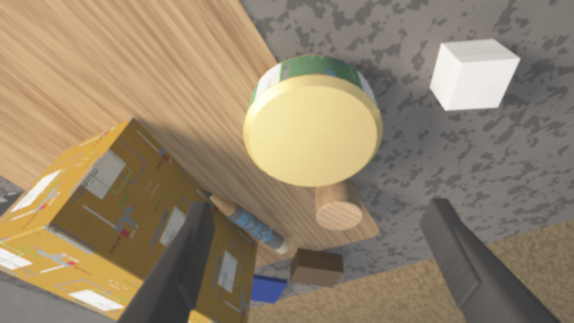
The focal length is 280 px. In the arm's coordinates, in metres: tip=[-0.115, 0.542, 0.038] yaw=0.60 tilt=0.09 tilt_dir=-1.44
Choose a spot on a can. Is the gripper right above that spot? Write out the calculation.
Can: at (312, 121)
Going straight down, the gripper lands at: (313, 120)
Gap right in the image: about -0.001 m
Gap up in the image: about -0.001 m
Image right, in the arm's axes = (cos(yaw), sin(yaw)) = (cos(0.60), sin(0.60)) = (0.825, 0.565)
Image up, in the arm's axes = (-sin(yaw), cos(yaw)) = (-0.565, 0.825)
Move = gap right * image right + gap up * image up = -0.001 * (0.825, 0.565) + (-0.001) * (-0.565, 0.825) = (0.000, -0.001) m
New position = tip + move = (-0.115, 0.542) + (0.000, -0.001) = (-0.115, 0.541) m
Length of the move = sqrt(0.000^2 + (-0.001)^2) = 0.001 m
Lined up (within 0.02 m)? 0.001 < 0.02, so yes
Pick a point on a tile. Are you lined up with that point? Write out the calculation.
Tile: at (267, 288)
Going straight down, the gripper lands at: (313, 120)
Gap right in the image: about -0.048 m
Gap up in the image: about -0.290 m
Image right, in the arm's axes = (cos(yaw), sin(yaw)) = (cos(0.60), sin(0.60)) = (0.825, 0.565)
Image up, in the arm's axes = (-sin(yaw), cos(yaw)) = (-0.565, 0.825)
Move = gap right * image right + gap up * image up = -0.048 * (0.825, 0.565) + (-0.290) * (-0.565, 0.825) = (0.124, -0.266) m
New position = tip + move = (-0.115, 0.542) + (0.124, -0.266) = (0.009, 0.276) m
Length of the move = sqrt(0.124^2 + (-0.266)^2) = 0.293 m
Lined up (within 0.02 m)? 0.293 >= 0.02, so no
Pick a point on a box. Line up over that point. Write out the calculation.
Box: at (120, 228)
Going straight down, the gripper lands at: (313, 120)
Gap right in the image: about -0.115 m
Gap up in the image: about -0.051 m
Image right, in the arm's axes = (cos(yaw), sin(yaw)) = (cos(0.60), sin(0.60)) = (0.825, 0.565)
Image up, in the arm's axes = (-sin(yaw), cos(yaw)) = (-0.565, 0.825)
Move = gap right * image right + gap up * image up = -0.115 * (0.825, 0.565) + (-0.051) * (-0.565, 0.825) = (-0.066, -0.107) m
New position = tip + move = (-0.115, 0.542) + (-0.066, -0.107) = (-0.181, 0.435) m
Length of the move = sqrt((-0.066)^2 + (-0.107)^2) = 0.126 m
Lined up before the move (within 0.02 m)? 0.126 >= 0.02, so no
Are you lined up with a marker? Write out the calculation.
Marker: at (250, 223)
Going straight down, the gripper lands at: (313, 120)
Gap right in the image: about -0.053 m
Gap up in the image: about -0.132 m
Image right, in the arm's axes = (cos(yaw), sin(yaw)) = (cos(0.60), sin(0.60)) = (0.825, 0.565)
Image up, in the arm's axes = (-sin(yaw), cos(yaw)) = (-0.565, 0.825)
Move = gap right * image right + gap up * image up = -0.053 * (0.825, 0.565) + (-0.132) * (-0.565, 0.825) = (0.031, -0.139) m
New position = tip + move = (-0.115, 0.542) + (0.031, -0.139) = (-0.084, 0.403) m
Length of the move = sqrt(0.031^2 + (-0.139)^2) = 0.142 m
Lined up (within 0.02 m)? 0.142 >= 0.02, so no
